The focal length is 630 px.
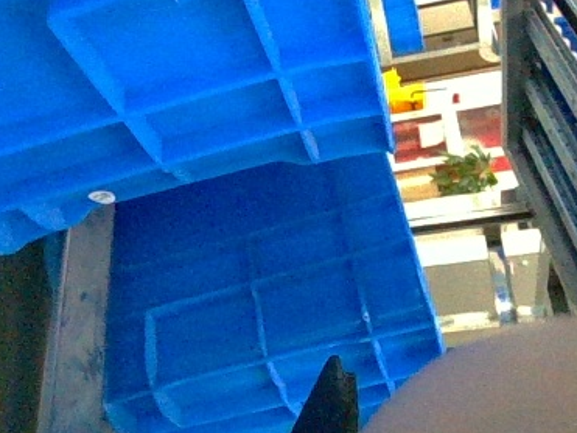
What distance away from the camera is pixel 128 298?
12.25 inches

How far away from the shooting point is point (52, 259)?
0.265 metres

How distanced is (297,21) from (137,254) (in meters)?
0.183

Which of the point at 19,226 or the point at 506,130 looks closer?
the point at 19,226

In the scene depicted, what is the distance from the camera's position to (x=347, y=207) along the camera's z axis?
1.006 ft

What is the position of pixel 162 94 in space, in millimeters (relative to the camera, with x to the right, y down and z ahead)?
(-37, -36, 189)

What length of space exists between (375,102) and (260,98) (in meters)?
0.037

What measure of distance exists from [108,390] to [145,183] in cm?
11.3

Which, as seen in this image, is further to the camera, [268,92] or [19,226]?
[19,226]

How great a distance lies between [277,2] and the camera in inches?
6.67

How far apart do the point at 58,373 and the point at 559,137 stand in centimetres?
102.9

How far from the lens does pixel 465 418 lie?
7.3cm

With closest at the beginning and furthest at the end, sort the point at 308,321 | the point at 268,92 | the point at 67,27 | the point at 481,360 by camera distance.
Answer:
the point at 481,360
the point at 67,27
the point at 268,92
the point at 308,321

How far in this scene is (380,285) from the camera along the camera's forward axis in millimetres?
280

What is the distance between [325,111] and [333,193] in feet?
0.379

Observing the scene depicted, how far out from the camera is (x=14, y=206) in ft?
0.720

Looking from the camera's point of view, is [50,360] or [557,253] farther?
[557,253]

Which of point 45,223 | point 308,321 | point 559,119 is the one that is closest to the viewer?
point 45,223

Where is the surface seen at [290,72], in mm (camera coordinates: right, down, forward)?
(1, -42, 183)

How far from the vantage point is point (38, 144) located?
0.649 feet

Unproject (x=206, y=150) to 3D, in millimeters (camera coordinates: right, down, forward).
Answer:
(-27, -22, 208)

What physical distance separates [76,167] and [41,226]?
40mm

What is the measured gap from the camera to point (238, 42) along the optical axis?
0.178 meters
